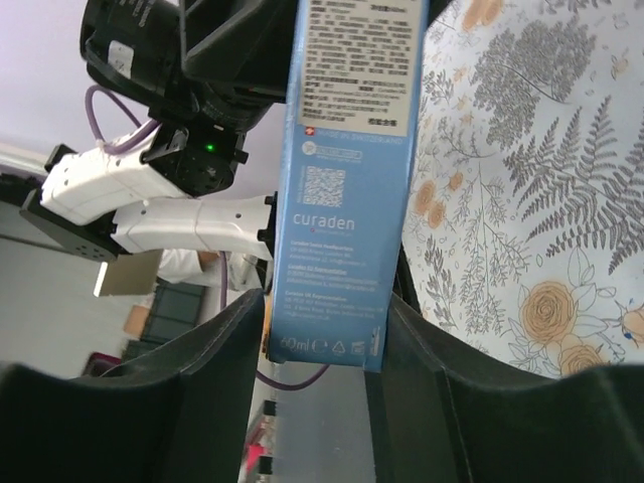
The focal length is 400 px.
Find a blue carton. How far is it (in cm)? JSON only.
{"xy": [356, 62], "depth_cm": 11.7}
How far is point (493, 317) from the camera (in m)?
0.289
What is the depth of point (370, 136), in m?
0.118
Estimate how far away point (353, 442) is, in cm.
44.4
